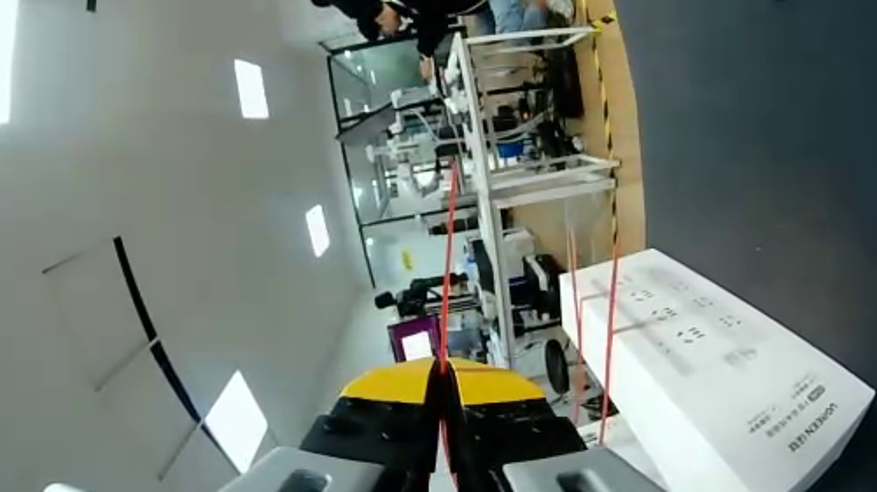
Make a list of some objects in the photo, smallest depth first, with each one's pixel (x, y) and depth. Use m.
black wheel: [557, 375]; 1.751 m
purple screen monitor: [413, 338]; 2.394 m

